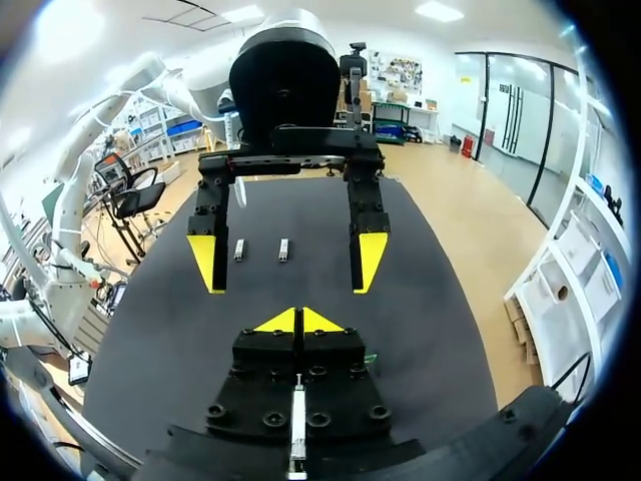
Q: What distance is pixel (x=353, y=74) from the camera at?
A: 1.63 metres
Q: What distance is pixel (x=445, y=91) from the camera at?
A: 2.93 metres
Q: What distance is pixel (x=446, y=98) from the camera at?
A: 3.03 metres
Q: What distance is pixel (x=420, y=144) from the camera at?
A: 3.37 metres
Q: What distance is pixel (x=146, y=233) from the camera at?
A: 1.51 metres
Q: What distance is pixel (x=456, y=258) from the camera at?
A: 1.30 metres
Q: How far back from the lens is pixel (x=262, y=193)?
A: 0.58 metres
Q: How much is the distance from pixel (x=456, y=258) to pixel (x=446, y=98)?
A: 3.92 metres
